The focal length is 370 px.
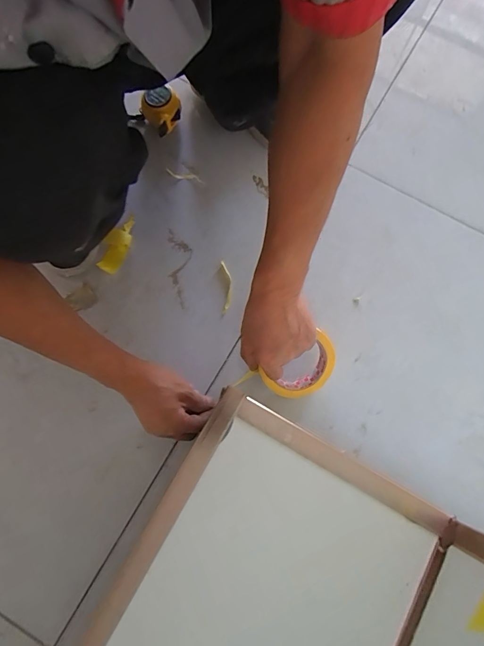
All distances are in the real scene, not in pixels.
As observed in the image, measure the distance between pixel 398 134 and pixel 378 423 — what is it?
0.514 meters

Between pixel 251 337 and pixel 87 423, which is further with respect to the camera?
pixel 87 423

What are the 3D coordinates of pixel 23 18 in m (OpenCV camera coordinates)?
(-0.111, -0.155, 0.186)

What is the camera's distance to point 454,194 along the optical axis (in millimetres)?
633

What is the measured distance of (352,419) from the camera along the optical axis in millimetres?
525

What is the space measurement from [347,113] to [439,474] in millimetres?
469

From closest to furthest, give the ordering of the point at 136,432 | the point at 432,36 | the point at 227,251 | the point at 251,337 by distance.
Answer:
the point at 251,337
the point at 136,432
the point at 227,251
the point at 432,36

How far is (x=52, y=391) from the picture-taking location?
51.9 cm

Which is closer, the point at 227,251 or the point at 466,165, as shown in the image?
the point at 227,251

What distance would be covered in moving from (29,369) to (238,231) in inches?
14.45

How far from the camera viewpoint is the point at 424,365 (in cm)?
54.3

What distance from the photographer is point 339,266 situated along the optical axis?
578 millimetres

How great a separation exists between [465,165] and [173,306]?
0.577 m

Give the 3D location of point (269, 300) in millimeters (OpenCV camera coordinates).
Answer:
(31, -26, 409)

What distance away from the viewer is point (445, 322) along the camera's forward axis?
564 mm

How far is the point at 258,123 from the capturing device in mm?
610

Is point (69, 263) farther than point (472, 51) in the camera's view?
No

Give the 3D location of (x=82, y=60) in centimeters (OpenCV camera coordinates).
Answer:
(-9.6, -15.7, 22.0)

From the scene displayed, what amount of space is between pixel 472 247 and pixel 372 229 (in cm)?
16.7

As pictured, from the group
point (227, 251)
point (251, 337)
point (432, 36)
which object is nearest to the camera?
point (251, 337)

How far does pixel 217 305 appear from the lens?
55.5 cm

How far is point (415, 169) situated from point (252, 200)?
0.999 feet

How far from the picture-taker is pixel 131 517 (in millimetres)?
479
